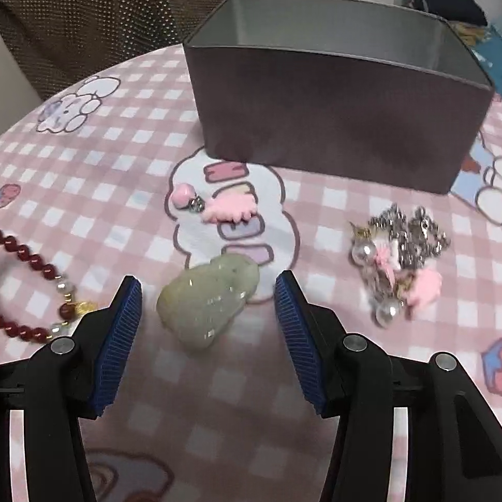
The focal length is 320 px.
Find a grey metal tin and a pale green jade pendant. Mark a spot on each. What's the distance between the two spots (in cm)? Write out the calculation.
Grey metal tin: pixel (335, 106), depth ≈ 12.7 cm
Pale green jade pendant: pixel (208, 300), depth ≈ 12.3 cm
Gap in the image plane ≈ 9.8 cm
Depth gap = 12.7 - 12.3 = 0.4 cm
Distance = sqrt(gap in the image plane^2 + depth gap^2) = sqrt(9.8^2 + 0.4^2) = 9.8 cm
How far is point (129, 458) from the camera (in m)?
0.092
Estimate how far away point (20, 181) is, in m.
0.200
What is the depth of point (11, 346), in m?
0.126
